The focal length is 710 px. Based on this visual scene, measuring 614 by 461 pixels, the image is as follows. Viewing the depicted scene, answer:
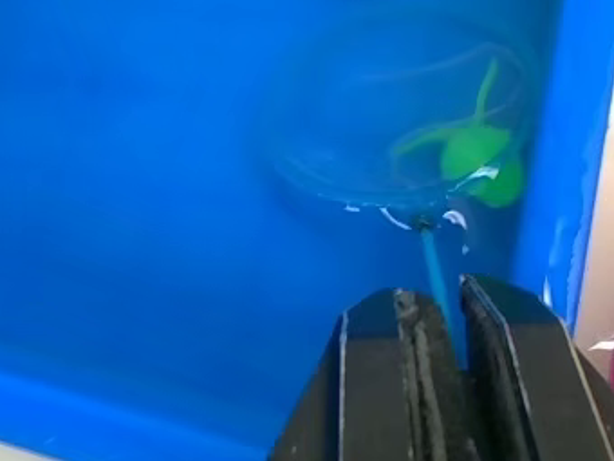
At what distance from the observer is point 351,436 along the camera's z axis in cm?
6.1

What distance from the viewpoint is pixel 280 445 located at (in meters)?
0.064

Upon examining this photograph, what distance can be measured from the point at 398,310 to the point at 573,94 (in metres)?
0.047

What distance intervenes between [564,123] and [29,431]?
0.088 meters

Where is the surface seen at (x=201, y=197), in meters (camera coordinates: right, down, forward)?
(-0.026, -0.008, 0.186)

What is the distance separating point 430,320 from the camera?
0.252 feet

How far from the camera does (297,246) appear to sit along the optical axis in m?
0.171

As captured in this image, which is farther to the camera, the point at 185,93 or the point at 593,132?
the point at 185,93

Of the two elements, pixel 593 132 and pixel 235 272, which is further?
pixel 235 272

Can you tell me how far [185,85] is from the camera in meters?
0.199

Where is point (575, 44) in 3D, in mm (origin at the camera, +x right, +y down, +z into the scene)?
(40, -28, 104)

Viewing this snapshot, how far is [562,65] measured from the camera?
0.103m

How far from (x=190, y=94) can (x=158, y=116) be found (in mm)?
11

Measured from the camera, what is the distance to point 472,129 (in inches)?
6.55

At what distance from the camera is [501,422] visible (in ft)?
0.208

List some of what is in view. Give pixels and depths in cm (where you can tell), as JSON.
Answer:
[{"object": "green fish", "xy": [466, 150], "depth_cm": 16.3}, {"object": "net", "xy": [390, 131]}]
